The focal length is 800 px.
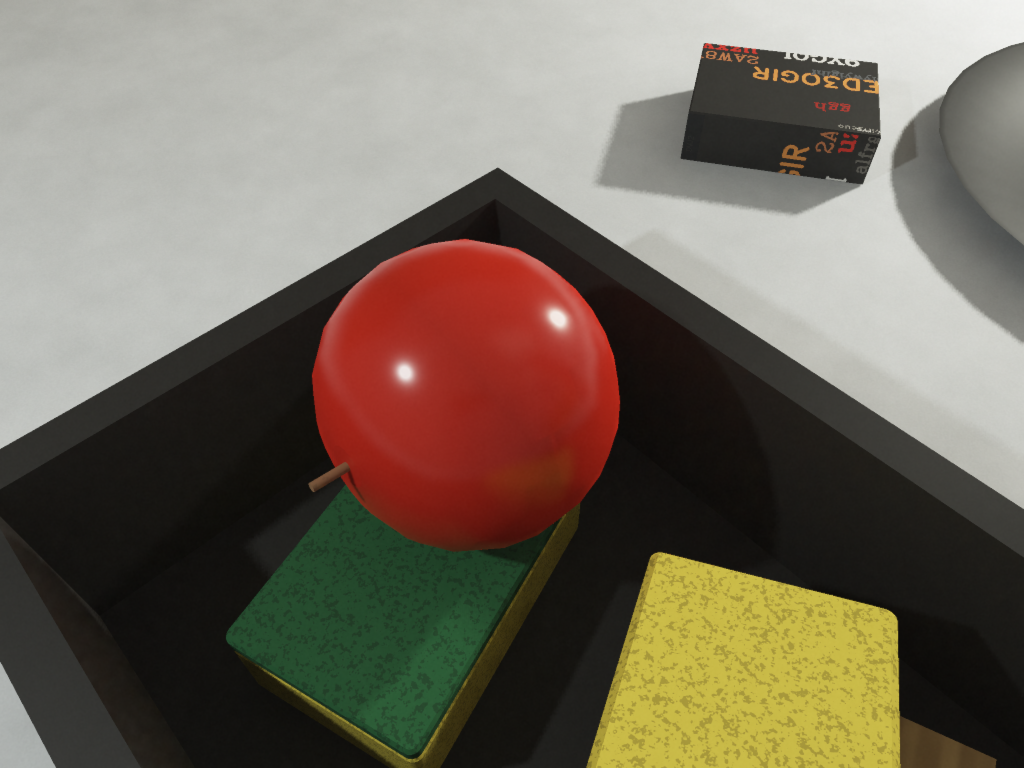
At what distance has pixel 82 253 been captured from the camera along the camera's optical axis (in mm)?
375

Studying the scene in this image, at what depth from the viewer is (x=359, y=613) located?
22.2cm

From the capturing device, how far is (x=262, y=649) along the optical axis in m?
0.216

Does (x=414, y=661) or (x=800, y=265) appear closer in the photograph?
(x=414, y=661)

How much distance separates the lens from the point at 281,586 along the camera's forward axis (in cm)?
22.7

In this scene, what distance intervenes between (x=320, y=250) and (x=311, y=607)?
19.8cm

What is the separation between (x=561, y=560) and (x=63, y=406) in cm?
20.6

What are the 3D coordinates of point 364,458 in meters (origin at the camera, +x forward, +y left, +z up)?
(0.189, 0.035, -0.017)

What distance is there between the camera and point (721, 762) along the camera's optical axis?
15.9 centimetres

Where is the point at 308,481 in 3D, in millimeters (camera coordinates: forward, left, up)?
(291, 73, -35)

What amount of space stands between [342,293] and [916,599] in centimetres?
19.1

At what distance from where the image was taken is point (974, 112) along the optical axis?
0.413 meters

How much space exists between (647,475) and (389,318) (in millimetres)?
140

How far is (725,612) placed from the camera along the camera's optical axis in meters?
0.188

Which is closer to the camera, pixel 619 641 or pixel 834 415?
pixel 834 415

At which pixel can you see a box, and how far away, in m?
(784, 113), 0.391 m

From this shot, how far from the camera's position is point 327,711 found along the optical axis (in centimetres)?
21.4

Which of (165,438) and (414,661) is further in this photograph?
(165,438)
